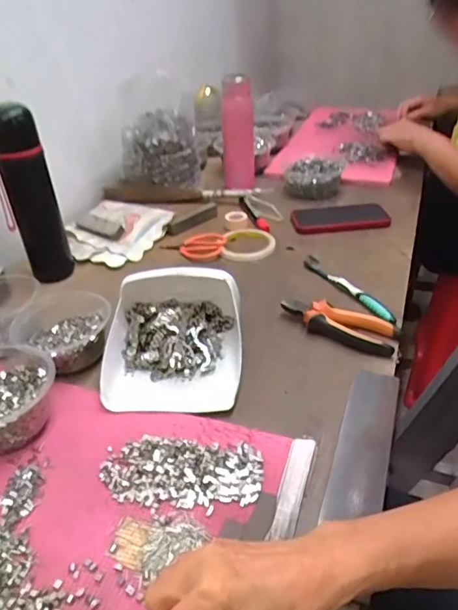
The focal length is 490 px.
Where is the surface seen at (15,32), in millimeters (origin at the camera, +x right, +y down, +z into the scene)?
(-343, -439, 790)

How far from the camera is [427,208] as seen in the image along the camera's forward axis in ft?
3.638

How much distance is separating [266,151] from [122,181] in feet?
1.063

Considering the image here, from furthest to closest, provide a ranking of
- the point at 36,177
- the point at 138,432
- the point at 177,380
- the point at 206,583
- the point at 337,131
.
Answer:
1. the point at 337,131
2. the point at 36,177
3. the point at 177,380
4. the point at 138,432
5. the point at 206,583

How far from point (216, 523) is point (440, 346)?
1.176m

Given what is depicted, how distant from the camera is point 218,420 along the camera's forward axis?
500 millimetres

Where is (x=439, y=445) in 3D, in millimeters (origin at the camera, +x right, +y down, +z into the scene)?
(417, 279, 972)

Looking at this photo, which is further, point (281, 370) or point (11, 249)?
point (11, 249)

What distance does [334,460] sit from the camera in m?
0.465

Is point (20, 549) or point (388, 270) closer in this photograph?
point (20, 549)

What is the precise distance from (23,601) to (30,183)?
529 millimetres

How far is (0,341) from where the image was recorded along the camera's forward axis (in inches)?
24.30

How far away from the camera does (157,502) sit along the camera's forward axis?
0.425 metres

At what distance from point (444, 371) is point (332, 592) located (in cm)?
66.0

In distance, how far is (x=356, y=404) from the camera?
0.512 metres

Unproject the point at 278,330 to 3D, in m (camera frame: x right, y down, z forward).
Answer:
(0.064, 0.033, 0.628)

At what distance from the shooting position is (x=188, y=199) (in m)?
1.000

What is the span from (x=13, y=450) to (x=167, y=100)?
726 millimetres

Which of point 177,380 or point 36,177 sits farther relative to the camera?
point 36,177

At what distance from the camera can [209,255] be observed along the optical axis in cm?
80.4

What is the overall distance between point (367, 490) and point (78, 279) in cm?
52.8

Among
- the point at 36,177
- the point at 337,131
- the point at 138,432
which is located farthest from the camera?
the point at 337,131

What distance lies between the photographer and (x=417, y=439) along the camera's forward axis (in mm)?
979
